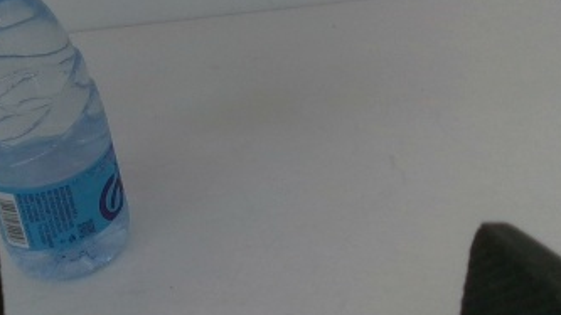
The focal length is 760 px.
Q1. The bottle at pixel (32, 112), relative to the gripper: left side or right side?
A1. left

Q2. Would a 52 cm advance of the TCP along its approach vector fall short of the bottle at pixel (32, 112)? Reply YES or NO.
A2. NO

